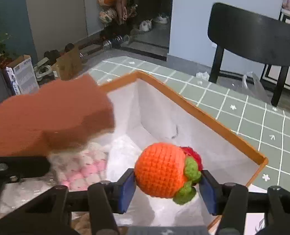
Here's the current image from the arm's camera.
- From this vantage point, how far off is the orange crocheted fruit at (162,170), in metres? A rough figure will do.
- roughly 0.12 metres
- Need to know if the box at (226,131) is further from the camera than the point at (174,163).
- yes
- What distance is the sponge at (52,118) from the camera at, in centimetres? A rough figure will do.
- roughly 15 centimetres
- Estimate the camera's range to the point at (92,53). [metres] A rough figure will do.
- roughly 2.15 metres
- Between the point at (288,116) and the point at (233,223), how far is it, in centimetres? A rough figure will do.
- roughly 43 centimetres
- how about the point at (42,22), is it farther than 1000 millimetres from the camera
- yes
